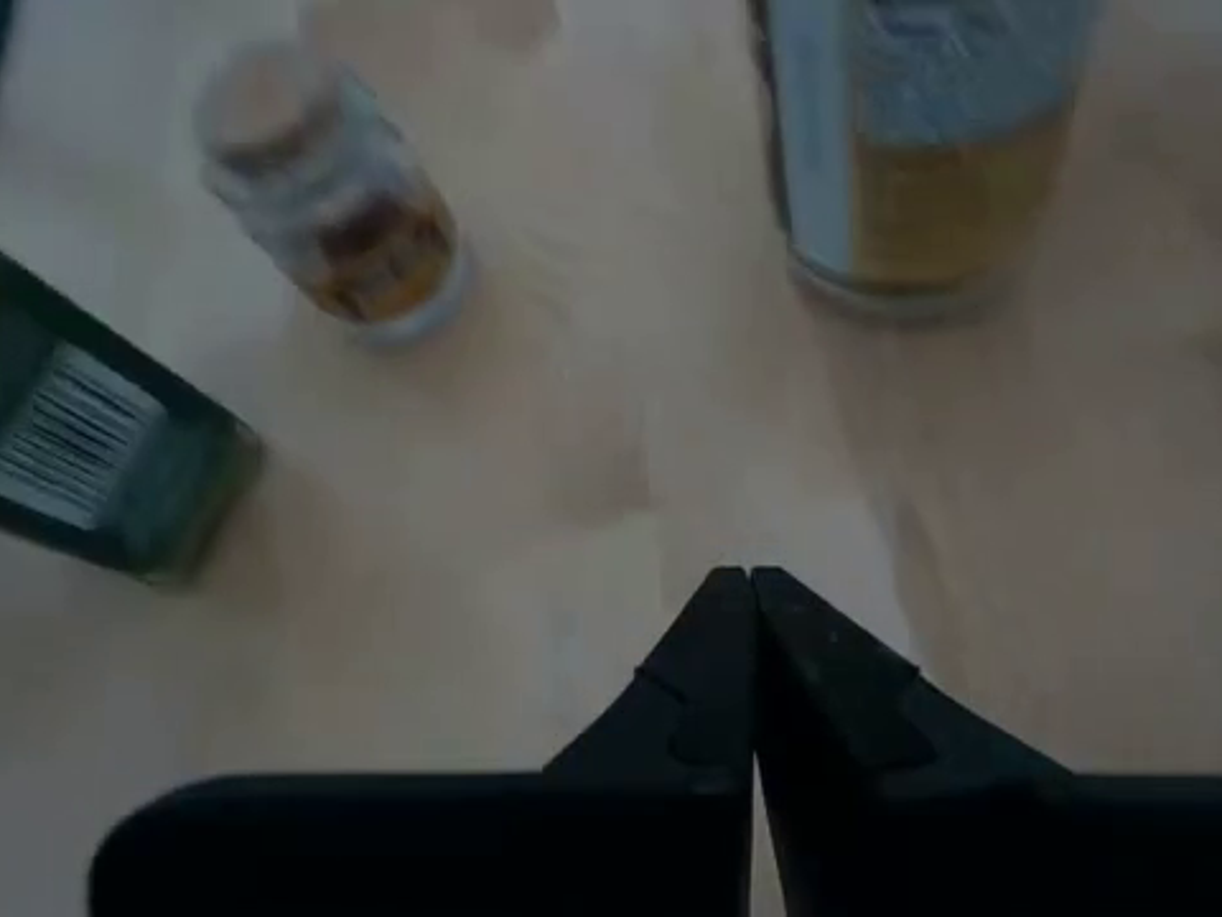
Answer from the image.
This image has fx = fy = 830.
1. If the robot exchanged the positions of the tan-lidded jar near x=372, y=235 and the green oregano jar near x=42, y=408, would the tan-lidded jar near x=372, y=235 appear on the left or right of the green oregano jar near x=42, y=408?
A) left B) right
A)
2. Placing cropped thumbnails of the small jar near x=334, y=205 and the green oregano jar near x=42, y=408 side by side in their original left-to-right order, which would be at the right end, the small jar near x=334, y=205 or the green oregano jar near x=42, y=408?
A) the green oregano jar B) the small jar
B)
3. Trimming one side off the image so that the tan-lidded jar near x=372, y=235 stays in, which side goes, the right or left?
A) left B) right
B)
